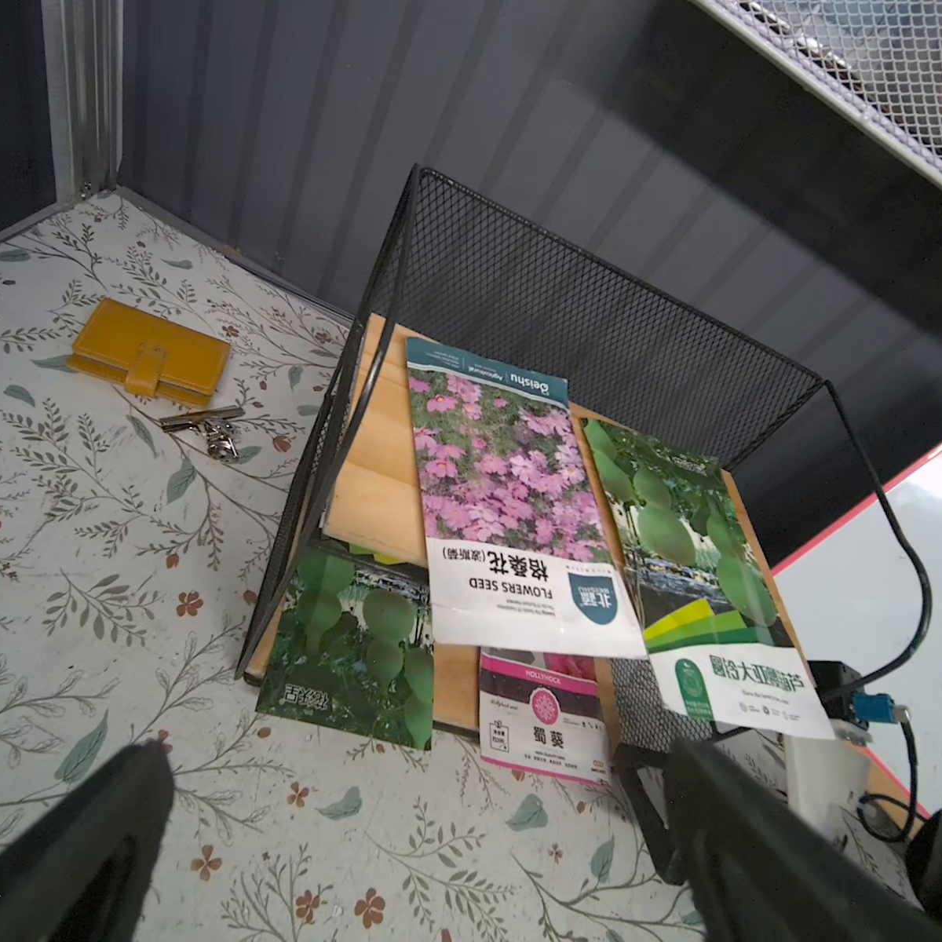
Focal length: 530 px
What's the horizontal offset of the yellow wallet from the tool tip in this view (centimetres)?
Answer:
left by 22.0 cm
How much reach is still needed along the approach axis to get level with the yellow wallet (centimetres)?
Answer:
about 35.2 cm
